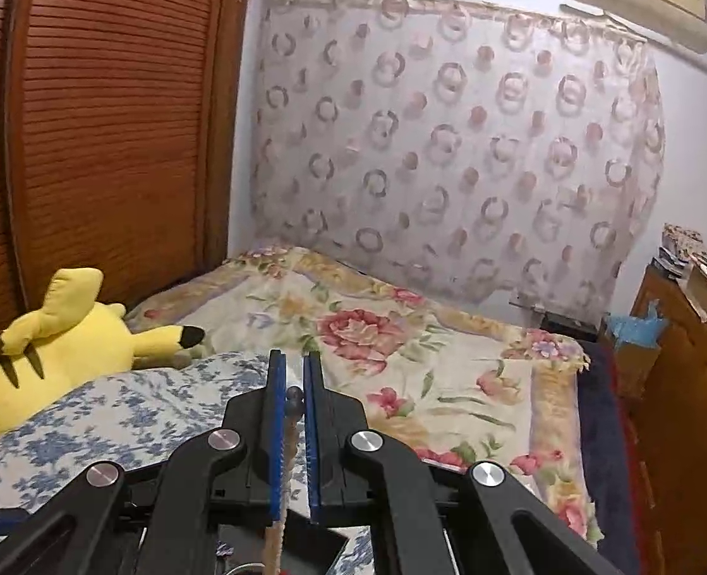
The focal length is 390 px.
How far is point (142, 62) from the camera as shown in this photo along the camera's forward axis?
820mm

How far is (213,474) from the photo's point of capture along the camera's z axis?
70 mm

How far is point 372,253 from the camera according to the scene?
7.191 feet

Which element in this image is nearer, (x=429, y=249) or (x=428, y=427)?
(x=428, y=427)

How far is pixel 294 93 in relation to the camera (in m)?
1.977

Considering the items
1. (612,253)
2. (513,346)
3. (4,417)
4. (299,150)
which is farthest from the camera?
(299,150)

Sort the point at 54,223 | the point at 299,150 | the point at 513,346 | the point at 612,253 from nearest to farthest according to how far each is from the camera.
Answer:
the point at 54,223, the point at 513,346, the point at 612,253, the point at 299,150

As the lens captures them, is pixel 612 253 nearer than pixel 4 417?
No

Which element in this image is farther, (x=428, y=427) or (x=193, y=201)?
(x=193, y=201)

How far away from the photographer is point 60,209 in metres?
0.737

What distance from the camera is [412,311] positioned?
1348 millimetres

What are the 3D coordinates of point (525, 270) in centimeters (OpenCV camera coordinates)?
(92.9, -7.8, 194.5)

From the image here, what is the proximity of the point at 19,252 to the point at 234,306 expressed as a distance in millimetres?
638

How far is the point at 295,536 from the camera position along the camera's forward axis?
291 millimetres

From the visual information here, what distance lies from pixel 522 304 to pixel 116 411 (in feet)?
6.667

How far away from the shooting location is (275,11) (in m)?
1.803

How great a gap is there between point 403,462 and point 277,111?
226.6cm

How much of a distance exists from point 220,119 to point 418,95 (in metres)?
1.026

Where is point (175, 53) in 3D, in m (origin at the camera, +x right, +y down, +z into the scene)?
(-0.512, -0.708, 0.928)

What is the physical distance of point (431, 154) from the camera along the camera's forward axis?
189.9 cm

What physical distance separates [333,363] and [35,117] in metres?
0.966

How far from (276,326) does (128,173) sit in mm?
623

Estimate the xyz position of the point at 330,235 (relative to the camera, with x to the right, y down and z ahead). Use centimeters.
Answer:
(-12.9, -29.9, 222.6)
